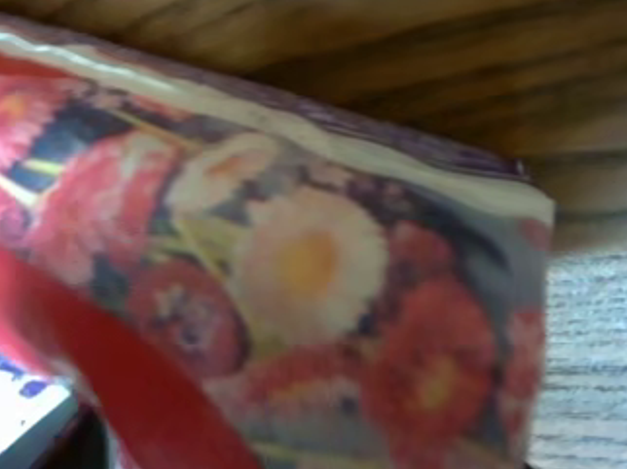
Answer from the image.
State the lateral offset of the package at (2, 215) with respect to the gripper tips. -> Left 3.2 cm.
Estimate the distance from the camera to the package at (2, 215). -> 7.9 cm.
